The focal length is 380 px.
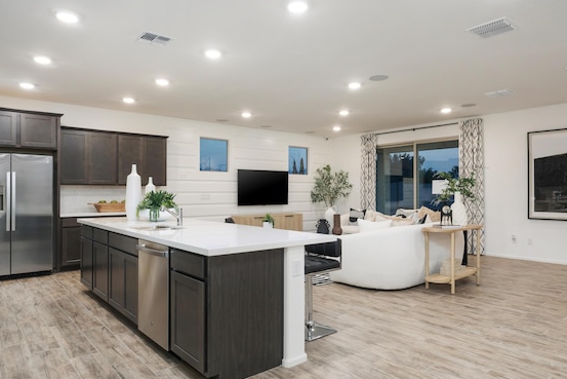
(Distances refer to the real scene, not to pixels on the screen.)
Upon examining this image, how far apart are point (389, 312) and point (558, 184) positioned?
4636mm

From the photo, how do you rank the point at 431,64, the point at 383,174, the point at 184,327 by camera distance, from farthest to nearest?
the point at 383,174 → the point at 431,64 → the point at 184,327

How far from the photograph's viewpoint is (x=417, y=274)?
193 inches

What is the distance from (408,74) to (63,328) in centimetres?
470

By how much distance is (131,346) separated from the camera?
3095 mm

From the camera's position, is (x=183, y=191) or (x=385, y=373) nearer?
(x=385, y=373)

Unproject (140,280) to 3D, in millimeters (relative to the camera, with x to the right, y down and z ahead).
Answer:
(-1169, 750, 3152)

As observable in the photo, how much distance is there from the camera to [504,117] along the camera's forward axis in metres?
7.13

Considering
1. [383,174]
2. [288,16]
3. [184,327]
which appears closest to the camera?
[184,327]

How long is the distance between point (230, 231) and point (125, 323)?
4.62 feet

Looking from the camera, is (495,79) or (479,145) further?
(479,145)

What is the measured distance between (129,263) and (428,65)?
152 inches

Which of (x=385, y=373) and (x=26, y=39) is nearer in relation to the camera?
(x=385, y=373)

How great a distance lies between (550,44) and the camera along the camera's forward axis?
3.82 m

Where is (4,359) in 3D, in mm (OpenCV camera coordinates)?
(-2056, 1255, 2841)

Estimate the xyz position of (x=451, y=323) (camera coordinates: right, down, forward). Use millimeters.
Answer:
(1603, 1269, 3598)

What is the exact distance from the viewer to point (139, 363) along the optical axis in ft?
9.17

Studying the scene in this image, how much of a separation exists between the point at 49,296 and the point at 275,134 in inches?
237

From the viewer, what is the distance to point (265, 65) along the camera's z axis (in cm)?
454

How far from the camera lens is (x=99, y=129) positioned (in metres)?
6.69

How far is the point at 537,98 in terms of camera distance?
601cm

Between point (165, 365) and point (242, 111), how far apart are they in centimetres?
513

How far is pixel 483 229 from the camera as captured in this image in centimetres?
746
